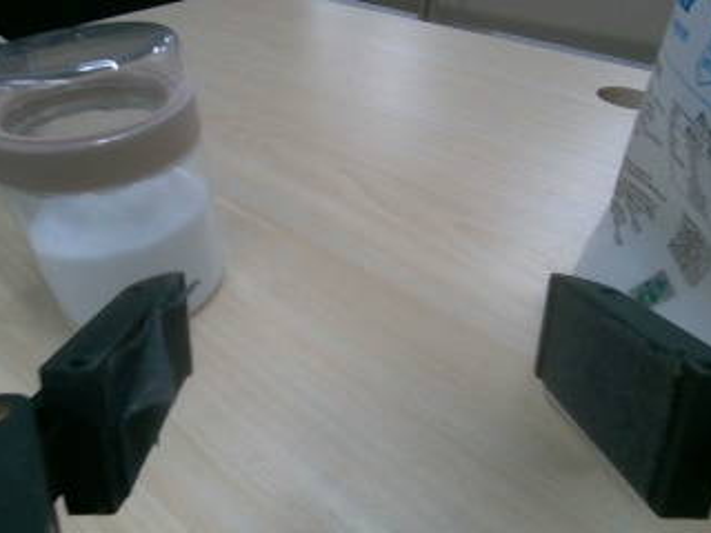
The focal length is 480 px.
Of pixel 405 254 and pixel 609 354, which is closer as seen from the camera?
pixel 609 354

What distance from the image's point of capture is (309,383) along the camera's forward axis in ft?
0.634

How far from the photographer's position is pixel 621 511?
0.164 meters

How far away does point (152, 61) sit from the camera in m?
0.163

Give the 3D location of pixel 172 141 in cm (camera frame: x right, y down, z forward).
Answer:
(-6.5, -4.4, 16.5)

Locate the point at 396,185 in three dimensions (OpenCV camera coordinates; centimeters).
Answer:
(2.5, -5.1, 30.8)

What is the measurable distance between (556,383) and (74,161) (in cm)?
14.9

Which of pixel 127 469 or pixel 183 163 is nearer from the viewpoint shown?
pixel 127 469

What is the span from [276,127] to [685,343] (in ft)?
1.093

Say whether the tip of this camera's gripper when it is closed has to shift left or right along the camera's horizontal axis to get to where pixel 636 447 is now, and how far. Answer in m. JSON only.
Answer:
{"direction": "right", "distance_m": 0.042}

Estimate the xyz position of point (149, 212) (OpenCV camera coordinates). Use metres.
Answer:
(-0.077, -0.020, 0.175)

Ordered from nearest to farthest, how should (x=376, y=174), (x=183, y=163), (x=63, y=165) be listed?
(x=63, y=165)
(x=183, y=163)
(x=376, y=174)

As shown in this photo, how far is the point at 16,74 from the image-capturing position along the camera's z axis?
5.77 inches

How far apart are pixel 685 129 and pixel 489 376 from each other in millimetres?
110

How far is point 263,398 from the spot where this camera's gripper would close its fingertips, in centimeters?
9.4

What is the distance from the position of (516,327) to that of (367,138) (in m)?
0.191

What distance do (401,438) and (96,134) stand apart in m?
0.148

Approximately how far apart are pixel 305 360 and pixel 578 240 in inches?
6.62

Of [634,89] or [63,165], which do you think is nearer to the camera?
[63,165]

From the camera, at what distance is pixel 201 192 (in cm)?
19.9

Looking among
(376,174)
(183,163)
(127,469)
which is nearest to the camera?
(127,469)

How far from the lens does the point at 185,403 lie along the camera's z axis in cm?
18.3

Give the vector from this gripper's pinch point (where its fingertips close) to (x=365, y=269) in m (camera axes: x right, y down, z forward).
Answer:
(0.004, -0.005, 0.133)

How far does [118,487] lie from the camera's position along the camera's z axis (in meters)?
0.065

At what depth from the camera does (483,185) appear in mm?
313

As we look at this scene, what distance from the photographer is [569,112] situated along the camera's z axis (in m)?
0.399

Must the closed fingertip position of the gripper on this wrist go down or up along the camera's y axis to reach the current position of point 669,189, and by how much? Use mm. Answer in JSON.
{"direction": "up", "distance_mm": 30}
